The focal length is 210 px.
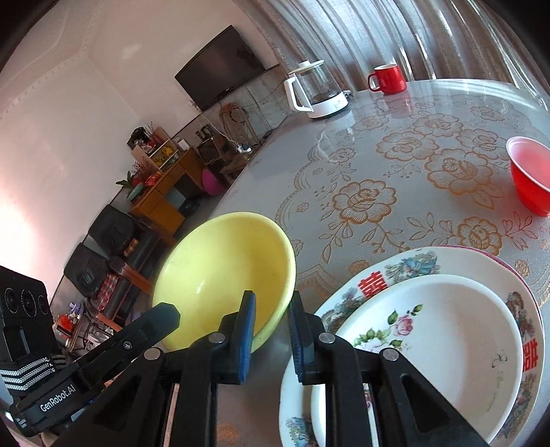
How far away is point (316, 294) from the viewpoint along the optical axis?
0.206 meters

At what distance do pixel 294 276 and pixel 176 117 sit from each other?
3.016 m

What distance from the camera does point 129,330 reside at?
87 mm

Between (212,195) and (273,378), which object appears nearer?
(273,378)

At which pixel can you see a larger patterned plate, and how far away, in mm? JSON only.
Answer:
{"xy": [413, 263], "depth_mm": 135}

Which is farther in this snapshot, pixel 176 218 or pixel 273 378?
pixel 176 218

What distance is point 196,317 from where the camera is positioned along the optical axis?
148 millimetres

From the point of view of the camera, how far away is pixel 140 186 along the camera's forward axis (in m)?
2.310

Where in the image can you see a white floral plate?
[444,341]

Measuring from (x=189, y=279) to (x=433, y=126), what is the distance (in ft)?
1.516

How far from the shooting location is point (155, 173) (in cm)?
254.9

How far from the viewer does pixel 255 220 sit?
0.154 meters

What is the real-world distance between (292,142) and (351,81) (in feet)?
4.624

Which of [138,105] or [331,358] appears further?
[138,105]

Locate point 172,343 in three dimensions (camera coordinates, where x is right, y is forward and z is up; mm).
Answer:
(-69, 112, -79)

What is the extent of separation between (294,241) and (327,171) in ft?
0.498

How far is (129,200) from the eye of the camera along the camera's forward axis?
2284mm

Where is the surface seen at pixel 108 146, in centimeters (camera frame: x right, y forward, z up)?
(-234.2, 217.5, 116.6)

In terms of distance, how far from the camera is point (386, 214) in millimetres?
228
